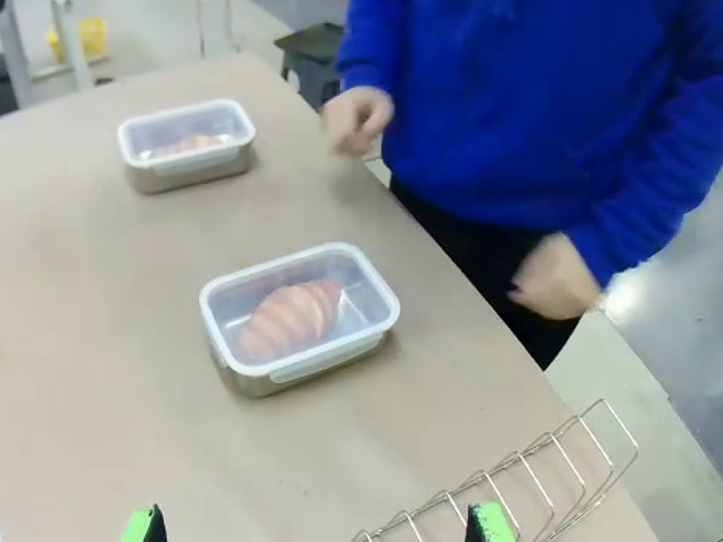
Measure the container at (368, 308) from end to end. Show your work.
Actual span ≈ 19.7 cm
Opposite edges: (212, 346), (390, 287)
Apparent span = √((390 - 212)² + (346 - 287)²) = 188 px
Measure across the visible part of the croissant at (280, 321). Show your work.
Actual span ≈ 12.1 cm
Opposite edges: (238, 336), (337, 303)
Apparent span = √((337 - 238)² + (336 - 303)²) = 104 px
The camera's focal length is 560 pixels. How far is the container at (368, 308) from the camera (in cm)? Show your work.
Distance = focal length · actual span / apparent span = 560 · 19.7 / 188 = 58.7 cm
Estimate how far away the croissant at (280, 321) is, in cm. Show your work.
Distance = focal length · actual span / apparent span = 560 · 12.1 / 104 = 65.2 cm
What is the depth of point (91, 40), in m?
2.742
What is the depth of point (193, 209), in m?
0.749
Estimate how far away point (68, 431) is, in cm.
55.0
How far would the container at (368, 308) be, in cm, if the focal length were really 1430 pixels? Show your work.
Distance = focal length · actual span / apparent span = 1430 · 19.7 / 188 = 149.8 cm
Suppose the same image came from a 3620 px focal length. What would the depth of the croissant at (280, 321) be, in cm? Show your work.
Distance = focal length · actual span / apparent span = 3620 · 12.1 / 104 = 421.2 cm
